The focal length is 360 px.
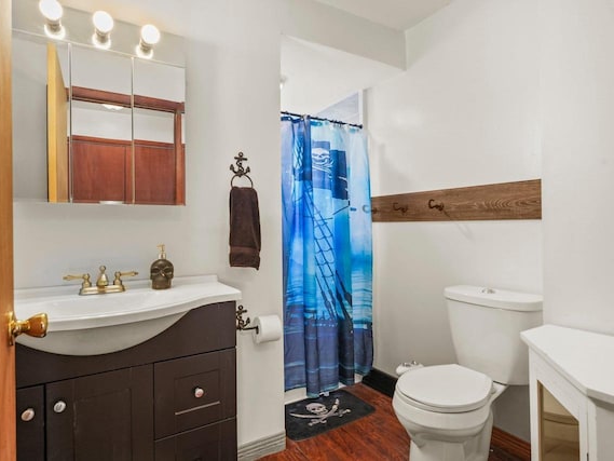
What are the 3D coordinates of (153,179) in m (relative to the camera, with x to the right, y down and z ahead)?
(-0.68, -0.23, 1.61)

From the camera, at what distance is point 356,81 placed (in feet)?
8.50

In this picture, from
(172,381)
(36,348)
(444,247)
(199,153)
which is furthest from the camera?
(444,247)

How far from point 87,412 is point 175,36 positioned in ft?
5.12

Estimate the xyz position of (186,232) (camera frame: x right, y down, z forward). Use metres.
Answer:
(-0.57, 0.01, 1.72)

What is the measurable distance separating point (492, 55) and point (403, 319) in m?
1.66

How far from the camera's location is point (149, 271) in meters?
1.63

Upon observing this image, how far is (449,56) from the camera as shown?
6.96 feet

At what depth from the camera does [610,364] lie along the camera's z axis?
102 cm

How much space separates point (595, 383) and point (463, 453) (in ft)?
2.56

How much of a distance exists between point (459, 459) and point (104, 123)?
2.01 metres

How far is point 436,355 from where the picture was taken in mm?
2188

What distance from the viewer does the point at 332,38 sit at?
6.94 ft

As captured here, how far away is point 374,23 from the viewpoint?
2.30 metres

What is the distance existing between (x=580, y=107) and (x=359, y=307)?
1727 millimetres

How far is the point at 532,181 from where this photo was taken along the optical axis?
1716 millimetres

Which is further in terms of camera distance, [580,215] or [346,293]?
[346,293]

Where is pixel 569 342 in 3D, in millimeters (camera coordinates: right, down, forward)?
(902, 386, 1227)

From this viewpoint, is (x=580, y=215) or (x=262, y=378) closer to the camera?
(x=580, y=215)

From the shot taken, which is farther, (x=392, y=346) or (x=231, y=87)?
(x=392, y=346)

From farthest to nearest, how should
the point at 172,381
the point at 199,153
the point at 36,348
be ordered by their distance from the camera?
the point at 199,153 → the point at 172,381 → the point at 36,348

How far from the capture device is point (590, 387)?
2.87 feet

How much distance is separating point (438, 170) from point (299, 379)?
160 cm
